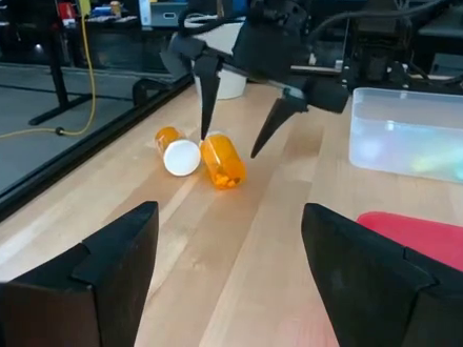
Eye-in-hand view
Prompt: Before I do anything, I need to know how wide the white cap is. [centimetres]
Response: 4.6 centimetres

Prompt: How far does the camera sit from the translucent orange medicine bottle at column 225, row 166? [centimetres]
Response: 38.8 centimetres

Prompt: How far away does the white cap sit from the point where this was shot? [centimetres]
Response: 40.7 centimetres

